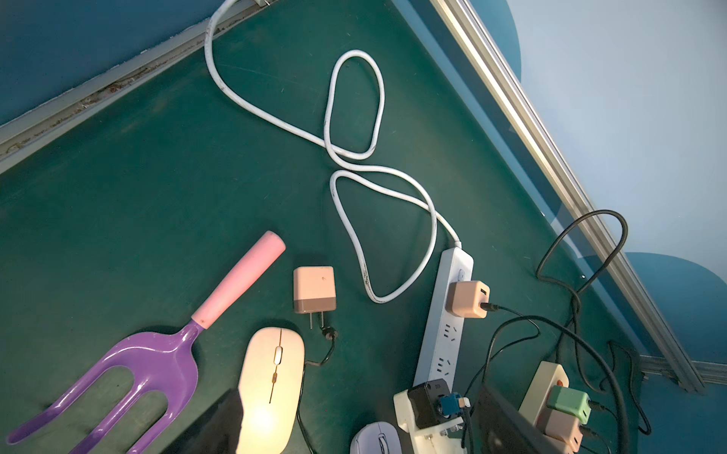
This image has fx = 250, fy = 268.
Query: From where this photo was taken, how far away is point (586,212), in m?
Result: ~0.472 meters
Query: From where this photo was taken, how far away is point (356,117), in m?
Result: ~0.350 meters
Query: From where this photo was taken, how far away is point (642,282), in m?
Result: ~0.555 meters
